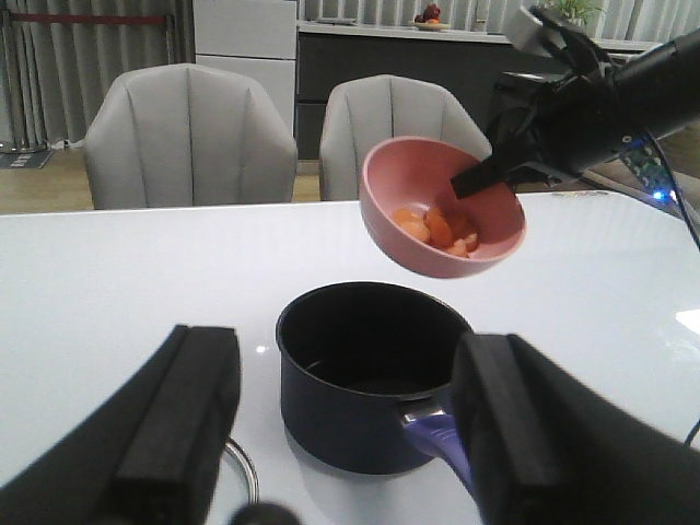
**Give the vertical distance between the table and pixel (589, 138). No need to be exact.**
Its height is 263 mm.

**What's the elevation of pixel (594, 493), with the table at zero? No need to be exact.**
Its height is 279 mm.

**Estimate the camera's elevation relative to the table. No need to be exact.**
The camera is at 337 mm.

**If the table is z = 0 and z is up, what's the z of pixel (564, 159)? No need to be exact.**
Its height is 246 mm.

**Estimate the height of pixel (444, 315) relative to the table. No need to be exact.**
It's 85 mm up.

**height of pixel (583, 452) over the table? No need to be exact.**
Its height is 282 mm.

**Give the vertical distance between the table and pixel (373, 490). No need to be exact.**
It's 0 mm up.

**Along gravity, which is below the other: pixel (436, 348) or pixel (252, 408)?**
It's pixel (252, 408).

